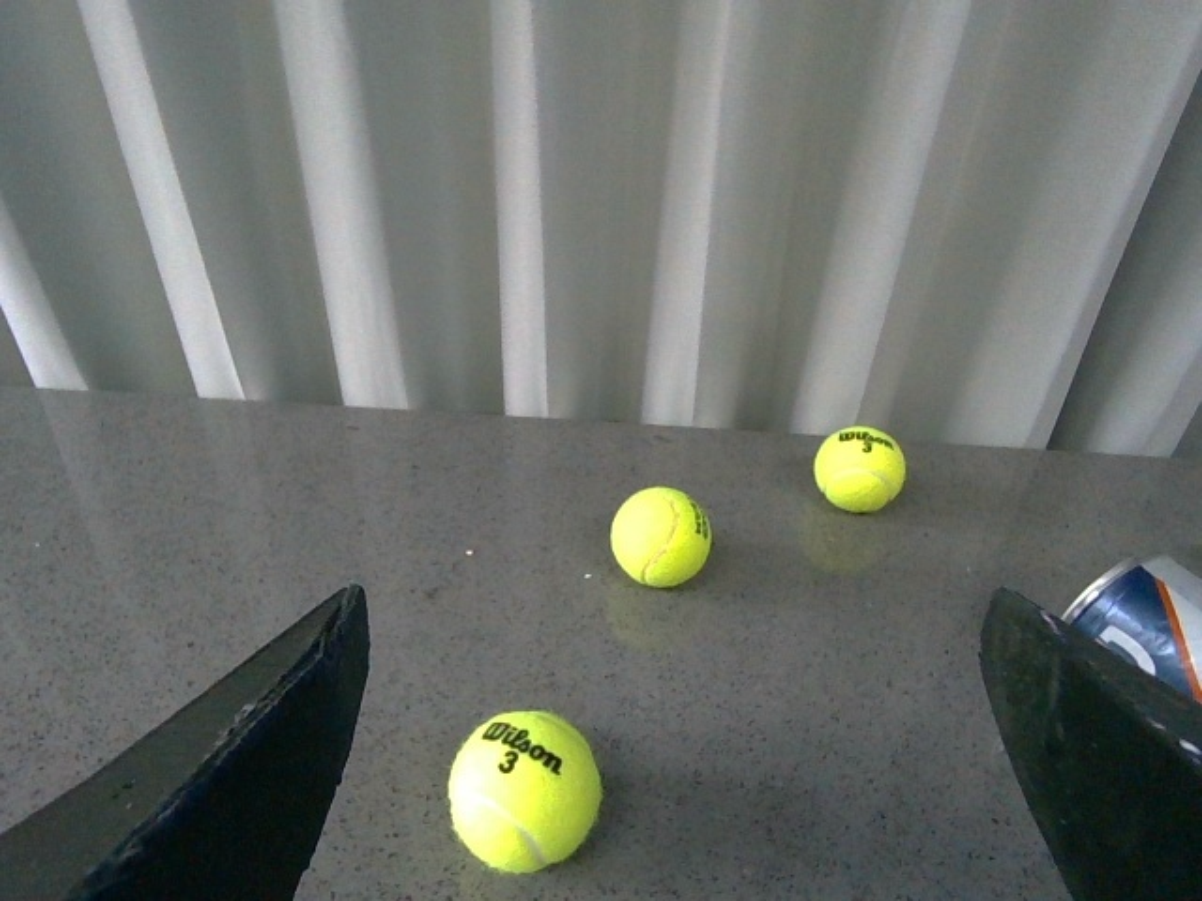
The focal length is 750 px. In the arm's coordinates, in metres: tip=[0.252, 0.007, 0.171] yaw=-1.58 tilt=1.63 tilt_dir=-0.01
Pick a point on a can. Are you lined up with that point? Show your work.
Can: at (1140, 609)
Going straight down, the gripper lands: below the picture
Gap right in the picture ~ 0.222 m
Gap up in the picture ~ 0.170 m
Picture right, in the arm's axes = (cos(yaw), sin(yaw)) = (cos(-1.58), sin(-1.58)) = (-0.009, -1.000)
Picture up, in the arm's axes = (-sin(yaw), cos(yaw)) = (1.000, -0.009)
Move = gap right * picture right + gap up * picture up = 0.222 * (-0.009, -1.000) + 0.170 * (1.000, -0.009) = (0.168, -0.224) m
Target = tip + move = (0.252, 0.007) + (0.168, -0.224) = (0.420, -0.217) m
Distance to move = sqrt(0.168**2 + (-0.224)**2) = 0.280 m
Lined up (within 0.02 m)? 0.280 >= 0.02, so no
